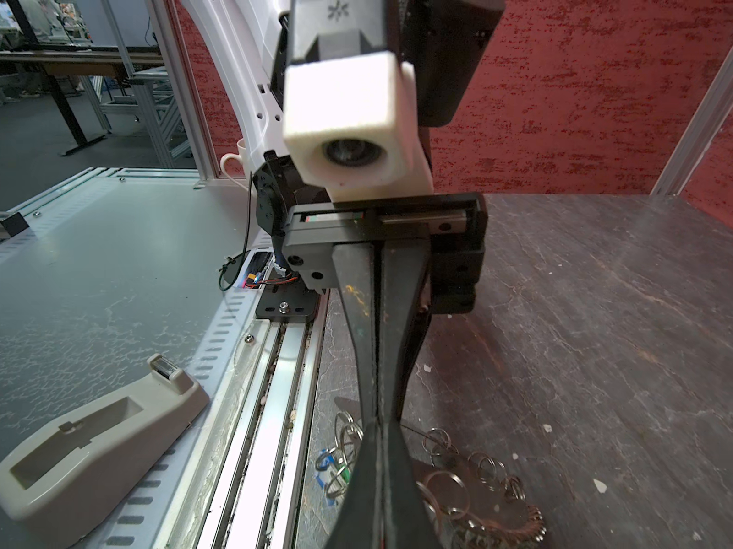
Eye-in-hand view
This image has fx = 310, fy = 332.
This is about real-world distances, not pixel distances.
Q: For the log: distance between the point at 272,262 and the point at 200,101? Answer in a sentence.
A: It's about 14.9 inches.
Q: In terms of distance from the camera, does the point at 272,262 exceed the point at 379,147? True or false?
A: true
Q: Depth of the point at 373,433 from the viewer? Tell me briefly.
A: Looks like 3.5 inches.
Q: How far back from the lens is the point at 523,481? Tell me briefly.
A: Estimated at 9.5 inches.
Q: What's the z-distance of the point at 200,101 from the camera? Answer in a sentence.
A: It's 23.5 inches away.
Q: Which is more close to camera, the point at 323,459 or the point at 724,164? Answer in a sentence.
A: The closer one is the point at 323,459.
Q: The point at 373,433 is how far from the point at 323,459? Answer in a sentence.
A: That's roughly 7.9 inches.
